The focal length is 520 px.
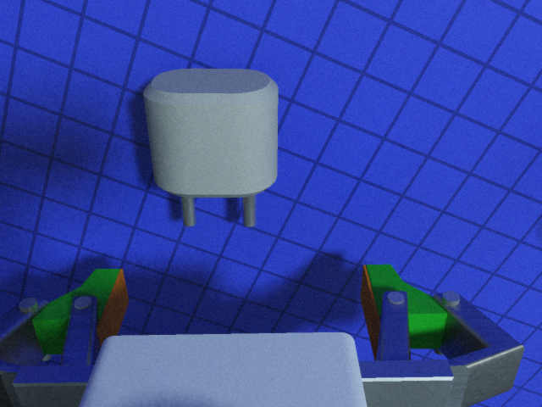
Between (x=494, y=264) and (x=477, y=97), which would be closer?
(x=477, y=97)

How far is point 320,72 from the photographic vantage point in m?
0.151

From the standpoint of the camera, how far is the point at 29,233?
182mm

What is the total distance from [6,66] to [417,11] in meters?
0.119

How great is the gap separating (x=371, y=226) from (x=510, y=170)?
0.048 meters

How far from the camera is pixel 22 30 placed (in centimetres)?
14.6

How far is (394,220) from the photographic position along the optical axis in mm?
178

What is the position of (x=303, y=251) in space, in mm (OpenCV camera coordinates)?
(12, 17, 185)

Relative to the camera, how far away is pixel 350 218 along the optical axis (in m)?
0.178

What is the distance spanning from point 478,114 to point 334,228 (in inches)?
2.32

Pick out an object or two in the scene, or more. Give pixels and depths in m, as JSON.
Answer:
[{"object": "charger", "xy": [213, 136], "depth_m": 0.134}]

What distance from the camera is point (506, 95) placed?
0.154 m

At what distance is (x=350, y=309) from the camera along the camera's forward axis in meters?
0.199

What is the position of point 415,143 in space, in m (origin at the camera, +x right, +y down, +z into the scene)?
(0.046, -0.019, 0.163)

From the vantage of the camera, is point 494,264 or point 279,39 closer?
point 279,39

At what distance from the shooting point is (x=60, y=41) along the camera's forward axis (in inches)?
5.80

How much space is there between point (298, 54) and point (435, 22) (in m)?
0.039

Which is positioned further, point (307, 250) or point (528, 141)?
point (307, 250)
